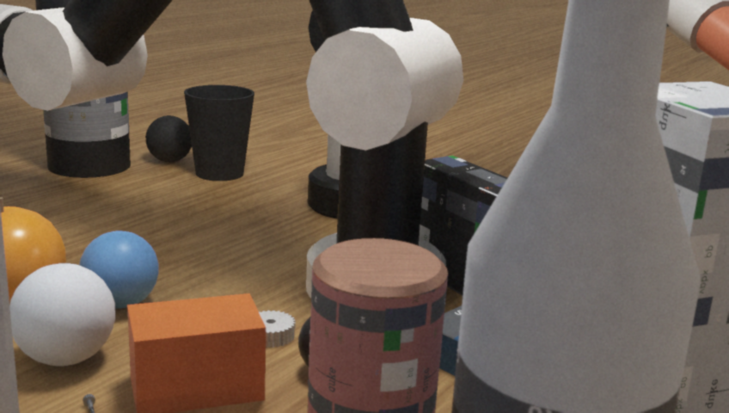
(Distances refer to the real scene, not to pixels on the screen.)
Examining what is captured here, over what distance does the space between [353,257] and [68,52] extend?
370mm

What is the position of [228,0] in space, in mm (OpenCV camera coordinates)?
(-383, -579, 2463)

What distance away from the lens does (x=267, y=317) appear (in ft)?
2.041

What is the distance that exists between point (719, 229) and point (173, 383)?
315 millimetres

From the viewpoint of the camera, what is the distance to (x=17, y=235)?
0.601 meters

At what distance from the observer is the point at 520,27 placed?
223.4 cm

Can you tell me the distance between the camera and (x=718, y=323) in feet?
1.505

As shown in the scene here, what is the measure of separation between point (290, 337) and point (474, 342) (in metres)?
0.340

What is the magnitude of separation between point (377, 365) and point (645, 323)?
0.216 m

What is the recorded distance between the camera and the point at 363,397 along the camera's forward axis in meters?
0.465

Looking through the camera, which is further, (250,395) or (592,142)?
(250,395)

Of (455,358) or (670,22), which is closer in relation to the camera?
(455,358)

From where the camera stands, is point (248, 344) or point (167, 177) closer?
point (248, 344)

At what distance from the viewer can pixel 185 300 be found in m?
0.554

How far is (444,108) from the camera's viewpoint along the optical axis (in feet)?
2.129

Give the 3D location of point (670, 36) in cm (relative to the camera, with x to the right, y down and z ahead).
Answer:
(77.9, -43.2, 222.8)

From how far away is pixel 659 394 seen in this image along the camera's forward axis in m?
0.275
